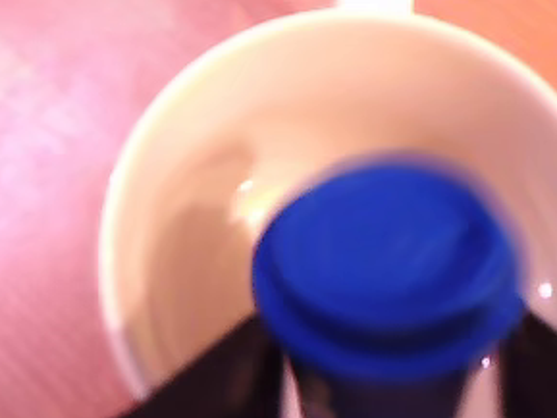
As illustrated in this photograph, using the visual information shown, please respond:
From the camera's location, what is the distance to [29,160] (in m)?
0.216

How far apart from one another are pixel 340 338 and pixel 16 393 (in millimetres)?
125

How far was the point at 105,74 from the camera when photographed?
22.2 cm

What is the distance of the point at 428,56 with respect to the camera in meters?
0.145

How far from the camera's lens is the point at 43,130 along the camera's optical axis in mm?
218

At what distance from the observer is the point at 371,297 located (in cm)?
9.8

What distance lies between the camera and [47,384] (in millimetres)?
203

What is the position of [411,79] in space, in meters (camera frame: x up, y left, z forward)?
(0.023, -0.024, 0.152)

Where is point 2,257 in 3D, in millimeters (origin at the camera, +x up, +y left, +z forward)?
(-11, 63, 210)

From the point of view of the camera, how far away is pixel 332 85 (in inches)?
6.12

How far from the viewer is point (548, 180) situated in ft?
0.476

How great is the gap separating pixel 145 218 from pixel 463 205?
0.178 ft

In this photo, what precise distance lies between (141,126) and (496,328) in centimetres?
6.3

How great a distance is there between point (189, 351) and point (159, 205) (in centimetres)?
3.1

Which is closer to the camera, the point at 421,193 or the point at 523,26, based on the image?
the point at 421,193

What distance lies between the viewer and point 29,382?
20.3 cm

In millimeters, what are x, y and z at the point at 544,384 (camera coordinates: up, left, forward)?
(-20, -30, 98)

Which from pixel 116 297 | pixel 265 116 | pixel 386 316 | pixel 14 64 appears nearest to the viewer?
pixel 386 316

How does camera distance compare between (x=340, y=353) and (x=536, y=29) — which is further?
(x=536, y=29)

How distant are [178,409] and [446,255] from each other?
34 millimetres

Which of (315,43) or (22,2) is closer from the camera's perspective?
(315,43)

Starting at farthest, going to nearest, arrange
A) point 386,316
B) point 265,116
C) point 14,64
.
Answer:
point 14,64 > point 265,116 > point 386,316
